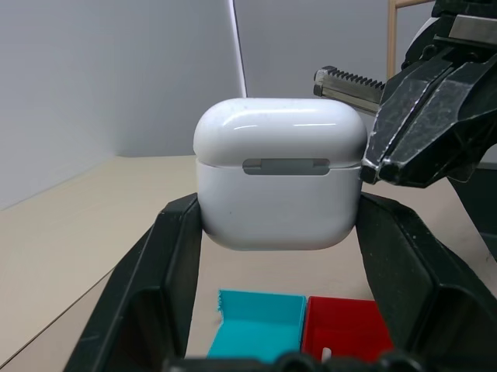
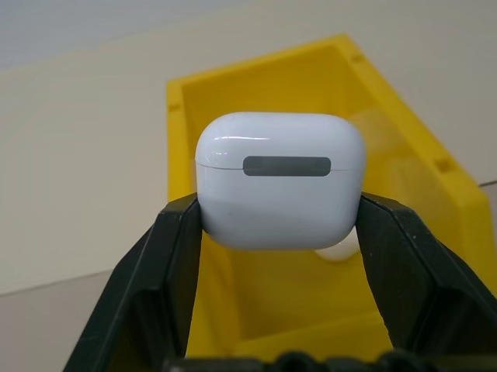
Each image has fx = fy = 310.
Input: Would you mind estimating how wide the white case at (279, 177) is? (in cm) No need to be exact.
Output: 5 cm
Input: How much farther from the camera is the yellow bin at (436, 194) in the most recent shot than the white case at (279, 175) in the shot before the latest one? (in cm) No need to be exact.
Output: 3 cm
